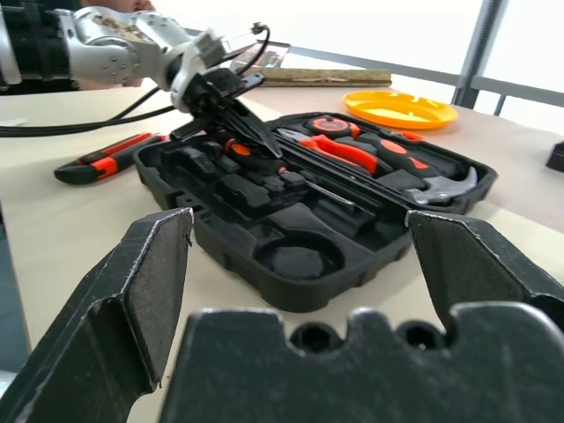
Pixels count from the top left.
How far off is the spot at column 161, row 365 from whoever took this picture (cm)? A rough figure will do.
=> around 7 centimetres
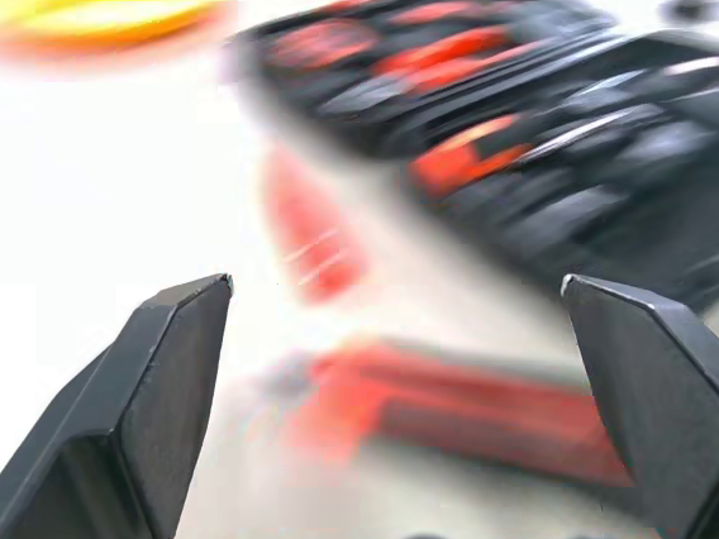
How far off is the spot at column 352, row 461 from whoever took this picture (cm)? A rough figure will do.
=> around 14 centimetres
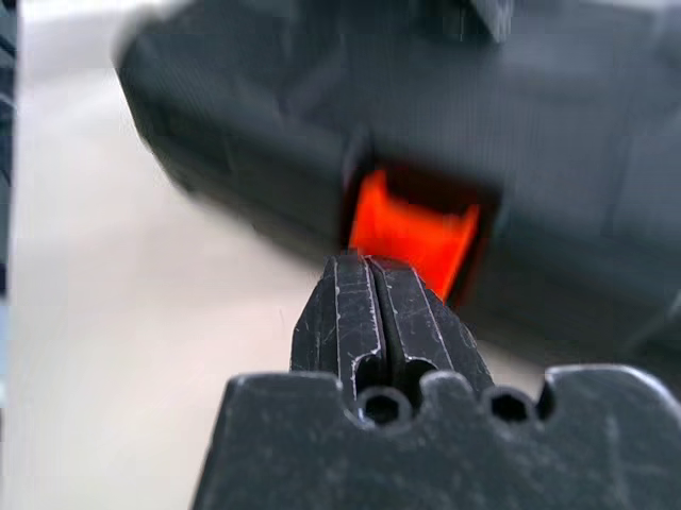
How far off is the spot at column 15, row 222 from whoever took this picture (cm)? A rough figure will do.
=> around 17 centimetres
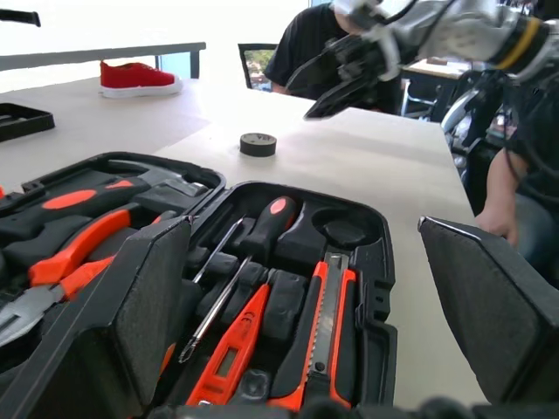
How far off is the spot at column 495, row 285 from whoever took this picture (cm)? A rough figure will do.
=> around 7 centimetres
